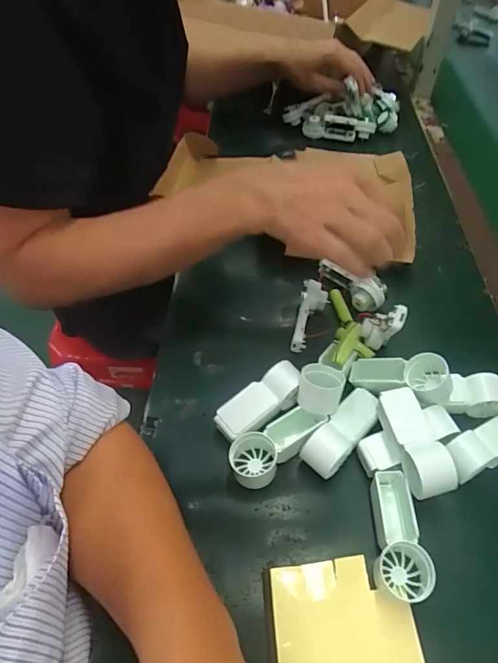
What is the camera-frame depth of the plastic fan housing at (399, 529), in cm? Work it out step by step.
Opposite edges: (400, 471), (406, 603)
Actual size across the line of sight ≈ 10.6 cm
Apparent size = √((406 − 400)² + (603 − 471)²) = 132 px
Focal length ≈ 420 px
Distance = focal length × actual size ÷ apparent size = 420 × 10.6 ÷ 132 = 33.7 cm
